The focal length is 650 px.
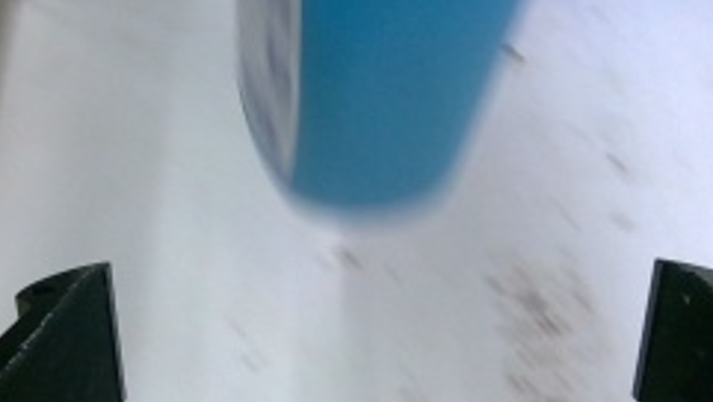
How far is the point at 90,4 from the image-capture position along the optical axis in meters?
0.34

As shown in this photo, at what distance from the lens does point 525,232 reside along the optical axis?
0.945 ft

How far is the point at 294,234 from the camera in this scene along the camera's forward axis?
0.913 feet

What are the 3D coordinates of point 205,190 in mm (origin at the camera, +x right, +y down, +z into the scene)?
(-68, -4, 286)

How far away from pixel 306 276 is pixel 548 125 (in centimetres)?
14.1

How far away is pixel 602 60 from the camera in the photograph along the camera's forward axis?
0.34m

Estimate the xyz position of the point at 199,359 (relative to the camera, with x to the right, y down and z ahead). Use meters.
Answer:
(-0.062, 0.063, 0.247)

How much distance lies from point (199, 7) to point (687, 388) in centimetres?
30.8

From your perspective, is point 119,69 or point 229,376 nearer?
point 229,376

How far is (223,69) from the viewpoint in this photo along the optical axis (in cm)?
32.2

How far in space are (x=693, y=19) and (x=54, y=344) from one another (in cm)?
37.8

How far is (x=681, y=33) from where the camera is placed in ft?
1.17

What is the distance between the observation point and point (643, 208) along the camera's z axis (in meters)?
0.30

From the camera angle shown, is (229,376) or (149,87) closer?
(229,376)

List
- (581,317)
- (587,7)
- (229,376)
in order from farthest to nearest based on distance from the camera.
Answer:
(587,7), (581,317), (229,376)

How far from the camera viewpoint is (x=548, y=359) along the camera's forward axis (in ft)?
0.85

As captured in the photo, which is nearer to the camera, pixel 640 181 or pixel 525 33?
pixel 640 181

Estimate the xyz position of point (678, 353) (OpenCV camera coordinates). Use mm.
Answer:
(46, 22, 95)

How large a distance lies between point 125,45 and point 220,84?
0.180ft

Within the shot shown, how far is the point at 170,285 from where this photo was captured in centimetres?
26.2

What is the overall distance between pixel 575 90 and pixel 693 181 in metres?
0.07

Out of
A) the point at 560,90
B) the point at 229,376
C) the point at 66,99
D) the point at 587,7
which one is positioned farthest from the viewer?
the point at 587,7

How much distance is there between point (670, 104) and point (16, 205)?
31.3 centimetres
